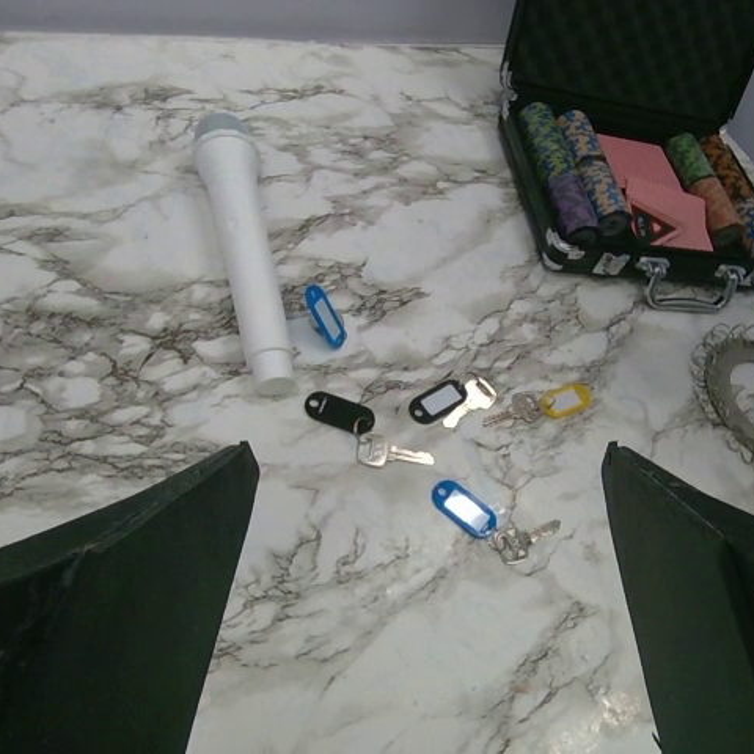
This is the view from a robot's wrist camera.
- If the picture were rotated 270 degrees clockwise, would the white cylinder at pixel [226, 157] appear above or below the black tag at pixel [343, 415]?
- Below.
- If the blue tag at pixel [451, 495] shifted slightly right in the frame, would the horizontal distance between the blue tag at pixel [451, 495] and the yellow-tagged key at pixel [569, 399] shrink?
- Yes.
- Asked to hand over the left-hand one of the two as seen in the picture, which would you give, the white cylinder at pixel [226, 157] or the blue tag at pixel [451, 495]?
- The white cylinder.
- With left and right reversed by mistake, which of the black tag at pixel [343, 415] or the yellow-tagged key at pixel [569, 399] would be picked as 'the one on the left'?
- The yellow-tagged key.
